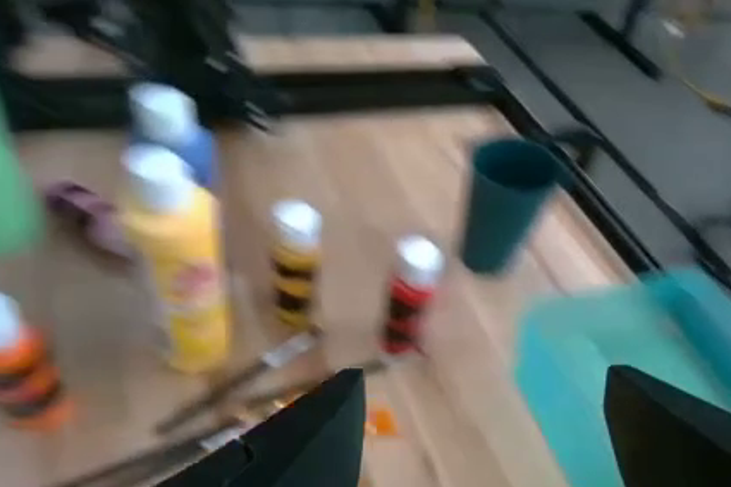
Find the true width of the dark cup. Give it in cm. Around 6.0 cm
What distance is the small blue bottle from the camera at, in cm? Around 32.5 cm
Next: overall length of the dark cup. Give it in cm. Around 11.1 cm
